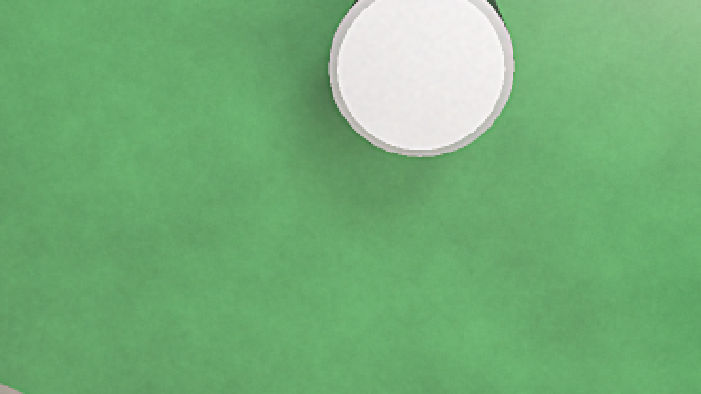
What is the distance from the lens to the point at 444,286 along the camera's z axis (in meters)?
0.558

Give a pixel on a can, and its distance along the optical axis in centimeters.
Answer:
(421, 57), 41.0 centimeters

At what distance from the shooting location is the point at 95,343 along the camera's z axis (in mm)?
588

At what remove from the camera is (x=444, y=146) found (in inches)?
16.57

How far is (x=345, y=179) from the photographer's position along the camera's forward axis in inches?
21.41

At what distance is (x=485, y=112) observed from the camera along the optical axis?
0.415 m

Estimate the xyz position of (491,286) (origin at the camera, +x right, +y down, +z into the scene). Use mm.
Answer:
(75, 48, 555)

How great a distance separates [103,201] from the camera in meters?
0.560

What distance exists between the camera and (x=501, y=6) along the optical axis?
510mm

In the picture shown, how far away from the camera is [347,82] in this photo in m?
0.416
